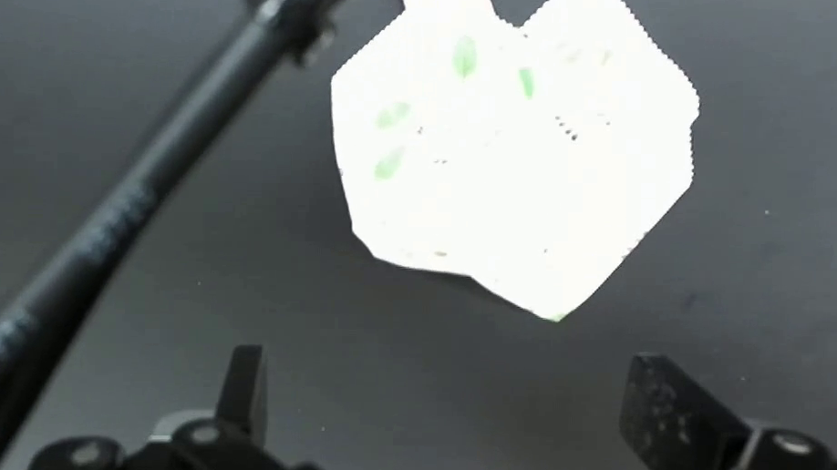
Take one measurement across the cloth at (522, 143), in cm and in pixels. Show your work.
Actual size: about 16.6 cm
Edges: (333, 143), (691, 143)
Size in the image = 691 - 333 = 358 px
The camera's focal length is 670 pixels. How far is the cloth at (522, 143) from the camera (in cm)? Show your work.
Distance = focal length * actual size / size in the image = 670 * 16.6 / 358 = 31.1 cm
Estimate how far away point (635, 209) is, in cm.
32.2
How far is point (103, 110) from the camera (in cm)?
34.4
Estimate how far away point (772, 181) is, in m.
0.310
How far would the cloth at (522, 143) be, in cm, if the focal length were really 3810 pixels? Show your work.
Distance = focal length * actual size / size in the image = 3810 * 16.6 / 358 = 176.7 cm
